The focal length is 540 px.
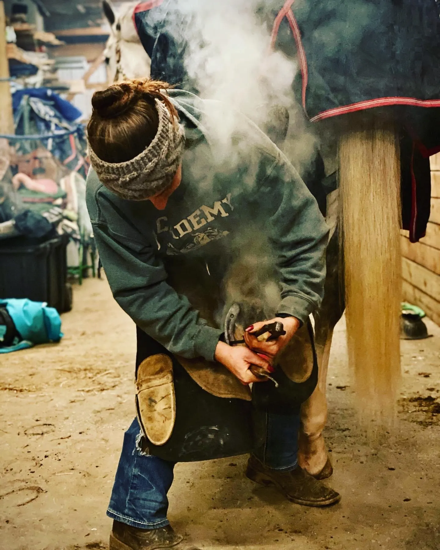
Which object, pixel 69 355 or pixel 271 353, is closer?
pixel 271 353

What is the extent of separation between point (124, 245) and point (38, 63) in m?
5.36

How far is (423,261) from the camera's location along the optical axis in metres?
3.01

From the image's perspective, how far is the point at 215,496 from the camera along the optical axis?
1.50m

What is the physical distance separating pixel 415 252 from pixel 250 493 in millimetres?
2050

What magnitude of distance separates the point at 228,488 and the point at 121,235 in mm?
822

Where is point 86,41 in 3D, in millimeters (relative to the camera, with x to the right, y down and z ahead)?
(-1603, -2801, 6441)

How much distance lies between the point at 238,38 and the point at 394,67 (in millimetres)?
447

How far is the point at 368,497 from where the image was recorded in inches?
56.9

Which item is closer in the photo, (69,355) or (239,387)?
(239,387)

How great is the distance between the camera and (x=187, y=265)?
4.51 ft

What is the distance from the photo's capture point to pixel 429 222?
2.82 meters

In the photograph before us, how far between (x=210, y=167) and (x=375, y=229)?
459 mm

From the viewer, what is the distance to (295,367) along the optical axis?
4.31 feet

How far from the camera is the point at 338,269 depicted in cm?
148

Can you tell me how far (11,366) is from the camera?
2.67m

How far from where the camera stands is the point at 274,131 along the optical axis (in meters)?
1.45

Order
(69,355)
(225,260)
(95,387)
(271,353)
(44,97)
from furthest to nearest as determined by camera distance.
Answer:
(44,97) → (69,355) → (95,387) → (225,260) → (271,353)

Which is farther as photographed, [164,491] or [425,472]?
[425,472]

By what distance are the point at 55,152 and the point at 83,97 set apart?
2.52 meters

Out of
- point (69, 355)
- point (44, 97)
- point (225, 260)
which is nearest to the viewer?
point (225, 260)

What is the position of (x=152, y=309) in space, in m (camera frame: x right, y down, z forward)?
(-0.15, 0.08, 1.21)

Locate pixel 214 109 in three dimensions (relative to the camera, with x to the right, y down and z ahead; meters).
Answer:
(-0.01, -0.39, 1.26)
